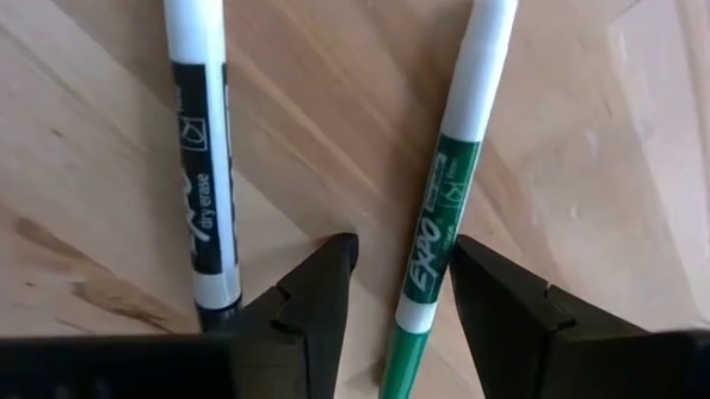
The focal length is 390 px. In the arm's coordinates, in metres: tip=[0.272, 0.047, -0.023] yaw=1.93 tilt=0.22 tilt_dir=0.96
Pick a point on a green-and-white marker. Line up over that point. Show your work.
Green-and-white marker: pixel (493, 14)
Spot straight below the gripper: (402, 250)
Error right in the image ≈ 0.011 m
Error up in the image ≈ 0.062 m
Image right, in the arm's axes = (cos(yaw), sin(yaw)) = (cos(1.93), sin(1.93)) = (-0.352, 0.936)
Image up, in the arm's axes = (-sin(yaw), cos(yaw)) = (-0.936, -0.352)
Move = error right × image right + error up × image up = 0.011 × (-0.352, 0.936) + 0.062 × (-0.936, -0.352) = (-0.062, -0.012) m
Goal = tip + move = (0.272, 0.047) + (-0.062, -0.012) = (0.210, 0.035) m
Distance to move = √((-0.062)² + (-0.012)²) = 0.063 m
Lined up already (within 0.02 m)? 0.063 ≥ 0.02, so no
